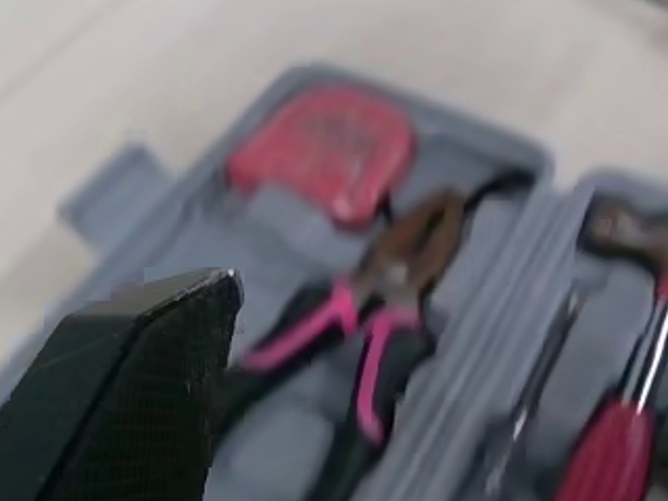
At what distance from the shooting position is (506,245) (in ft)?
0.935

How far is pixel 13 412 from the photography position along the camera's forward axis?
0.068 metres

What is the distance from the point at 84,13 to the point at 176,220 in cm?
15.7

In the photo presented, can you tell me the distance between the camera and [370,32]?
1.260 ft

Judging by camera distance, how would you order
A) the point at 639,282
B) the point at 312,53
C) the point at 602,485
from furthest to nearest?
the point at 312,53 → the point at 639,282 → the point at 602,485

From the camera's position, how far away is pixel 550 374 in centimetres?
25.7

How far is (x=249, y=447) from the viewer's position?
0.828ft

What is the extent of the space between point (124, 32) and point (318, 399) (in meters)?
0.219

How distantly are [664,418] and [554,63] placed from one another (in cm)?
18.3

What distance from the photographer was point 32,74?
14.89 inches

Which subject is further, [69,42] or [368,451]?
[69,42]

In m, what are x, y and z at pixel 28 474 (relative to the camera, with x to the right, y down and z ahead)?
(-0.021, 0.016, 0.062)

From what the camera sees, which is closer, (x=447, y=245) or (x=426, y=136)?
(x=447, y=245)

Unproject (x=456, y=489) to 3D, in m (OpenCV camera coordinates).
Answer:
(0.035, 0.069, 0.237)

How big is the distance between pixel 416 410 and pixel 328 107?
132 mm

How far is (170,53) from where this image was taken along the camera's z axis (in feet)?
1.251

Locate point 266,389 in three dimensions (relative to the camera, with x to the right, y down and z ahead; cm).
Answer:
(-2.0, 4.3, 26.1)

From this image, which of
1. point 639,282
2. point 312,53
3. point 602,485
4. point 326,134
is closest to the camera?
point 602,485

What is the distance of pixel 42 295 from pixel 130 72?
120 mm

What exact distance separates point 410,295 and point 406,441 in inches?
2.09

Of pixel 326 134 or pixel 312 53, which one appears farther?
pixel 312 53

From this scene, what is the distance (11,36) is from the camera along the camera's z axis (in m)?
0.395

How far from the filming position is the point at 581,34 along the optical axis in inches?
14.92
